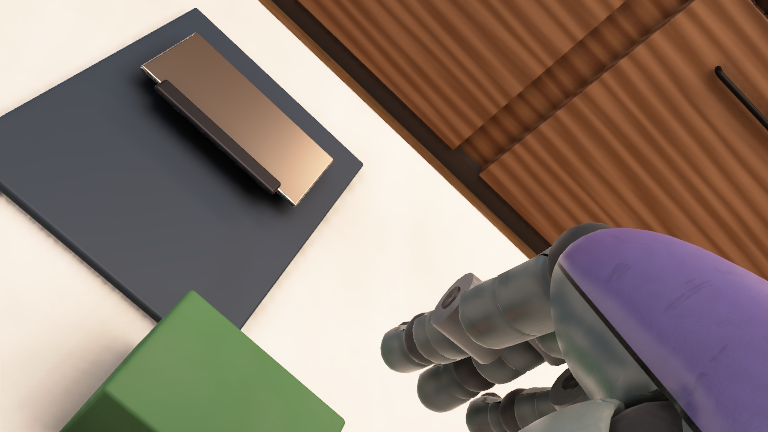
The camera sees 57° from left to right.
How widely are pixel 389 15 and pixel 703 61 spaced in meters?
0.763

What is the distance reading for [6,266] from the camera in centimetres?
31.9

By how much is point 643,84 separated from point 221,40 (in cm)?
143.3

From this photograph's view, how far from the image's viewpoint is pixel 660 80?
1.684 metres

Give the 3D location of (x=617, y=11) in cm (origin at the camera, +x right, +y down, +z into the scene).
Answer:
(55.0, -48.2, 167.2)

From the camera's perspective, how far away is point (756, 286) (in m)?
0.091

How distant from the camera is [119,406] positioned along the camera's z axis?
0.257m

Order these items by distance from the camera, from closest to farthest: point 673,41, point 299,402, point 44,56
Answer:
point 299,402 < point 44,56 < point 673,41

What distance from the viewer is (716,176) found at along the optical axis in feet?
5.787

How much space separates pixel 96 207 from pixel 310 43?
1.644 m

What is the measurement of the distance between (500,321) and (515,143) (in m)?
1.812

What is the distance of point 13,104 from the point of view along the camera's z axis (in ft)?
1.199

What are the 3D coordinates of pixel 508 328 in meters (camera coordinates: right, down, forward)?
(0.026, 0.024, 0.149)

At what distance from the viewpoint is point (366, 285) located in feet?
1.499

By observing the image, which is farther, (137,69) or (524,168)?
(524,168)

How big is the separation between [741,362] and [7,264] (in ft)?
1.052

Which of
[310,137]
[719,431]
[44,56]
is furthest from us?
[310,137]

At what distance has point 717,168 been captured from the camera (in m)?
1.752

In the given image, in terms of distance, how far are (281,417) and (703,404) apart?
24.2 centimetres

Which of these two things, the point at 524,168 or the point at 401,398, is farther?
the point at 524,168

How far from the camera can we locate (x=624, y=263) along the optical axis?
0.105 meters

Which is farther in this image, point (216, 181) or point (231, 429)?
point (216, 181)

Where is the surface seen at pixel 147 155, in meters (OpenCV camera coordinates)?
(-0.131, -0.034, 0.394)
